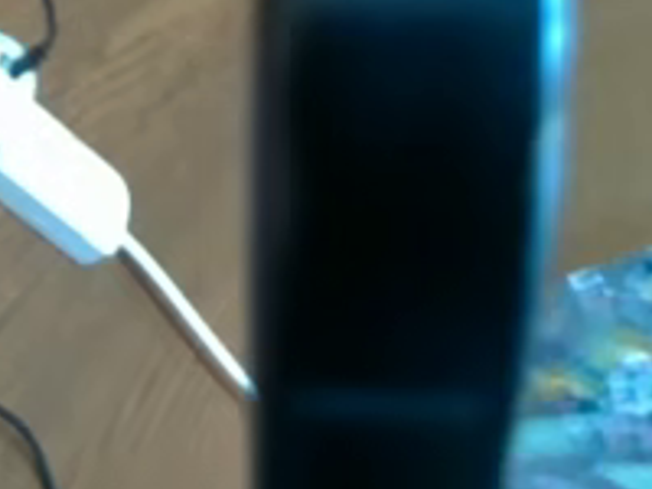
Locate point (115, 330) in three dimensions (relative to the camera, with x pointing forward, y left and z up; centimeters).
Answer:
(65.3, 13.0, -5.3)

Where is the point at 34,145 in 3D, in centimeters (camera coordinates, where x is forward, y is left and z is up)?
(60.9, 17.0, 5.8)

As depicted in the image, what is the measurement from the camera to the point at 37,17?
691mm

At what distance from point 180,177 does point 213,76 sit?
4.65 inches

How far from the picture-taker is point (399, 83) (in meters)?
0.042

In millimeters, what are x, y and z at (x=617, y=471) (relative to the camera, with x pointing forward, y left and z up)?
(1182, -319, -248)

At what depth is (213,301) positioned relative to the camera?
741mm

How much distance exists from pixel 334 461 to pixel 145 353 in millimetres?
631

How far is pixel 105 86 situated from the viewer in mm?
725

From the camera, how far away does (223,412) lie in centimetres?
71.0

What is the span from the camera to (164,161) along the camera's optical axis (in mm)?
750

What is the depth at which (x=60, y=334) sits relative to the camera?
0.613 metres

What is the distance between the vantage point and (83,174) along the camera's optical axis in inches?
25.00

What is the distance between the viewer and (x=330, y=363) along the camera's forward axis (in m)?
0.046
